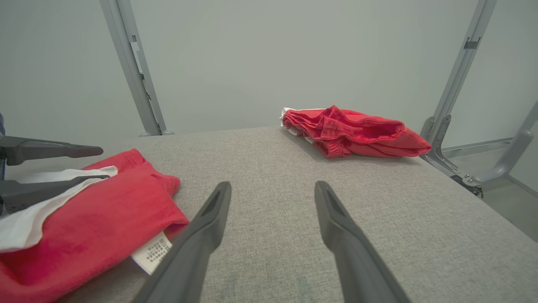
What is the maximum extent of the garment at x=344, y=131? Roughly is fine. Spell it out.
seventeen centimetres

Could you tell me whether the garment at x=344, y=131 would fit into a gap 2.6 centimetres wide? Return a boolean.
false

Which lies at the greater depth: the white label at x=148, y=256 or the garment at x=344, y=131?
the garment

